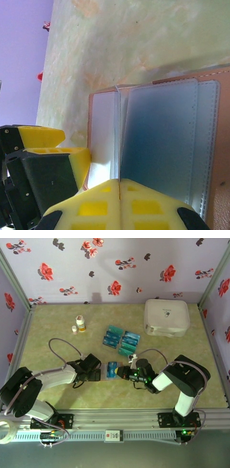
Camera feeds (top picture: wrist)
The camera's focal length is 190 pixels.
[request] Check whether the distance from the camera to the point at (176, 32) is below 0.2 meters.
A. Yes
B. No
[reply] A
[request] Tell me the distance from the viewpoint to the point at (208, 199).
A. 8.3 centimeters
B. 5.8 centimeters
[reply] A
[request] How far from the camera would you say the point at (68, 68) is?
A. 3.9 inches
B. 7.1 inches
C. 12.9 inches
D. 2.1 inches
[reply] C
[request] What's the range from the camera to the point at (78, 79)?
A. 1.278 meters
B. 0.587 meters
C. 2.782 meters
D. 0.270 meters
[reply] D
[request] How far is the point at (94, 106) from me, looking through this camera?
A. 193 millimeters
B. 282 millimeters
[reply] A
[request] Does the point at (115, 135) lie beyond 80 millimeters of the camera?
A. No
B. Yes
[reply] B
